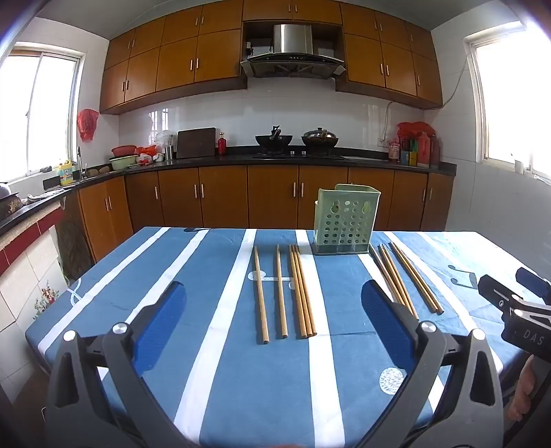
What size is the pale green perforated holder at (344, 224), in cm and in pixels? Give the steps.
True size ≈ 15.3 cm
Opposite edges: (342, 253), (349, 184)
Size in pixels = sqrt((349 - 342)^2 + (253 - 184)^2) = 69 px
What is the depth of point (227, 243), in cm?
48.5
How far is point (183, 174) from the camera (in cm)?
149.1
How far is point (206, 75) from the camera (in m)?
1.389
